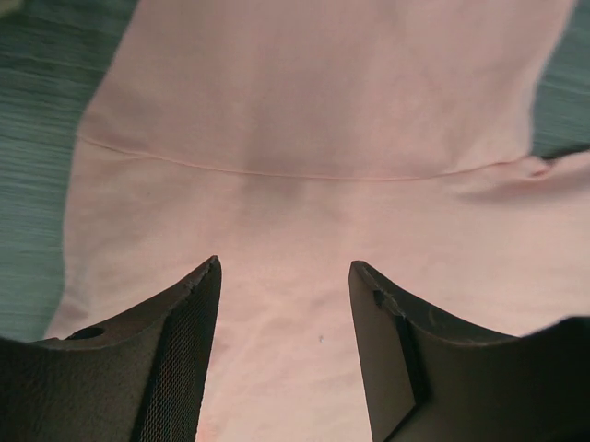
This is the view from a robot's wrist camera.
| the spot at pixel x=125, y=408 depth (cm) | 6.3 |
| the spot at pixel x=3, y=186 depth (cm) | 16.8 |
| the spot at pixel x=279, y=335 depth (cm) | 22.1 |
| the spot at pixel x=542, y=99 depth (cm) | 18.9 |
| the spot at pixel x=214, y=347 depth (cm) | 21.8 |
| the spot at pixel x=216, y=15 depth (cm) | 15.4 |
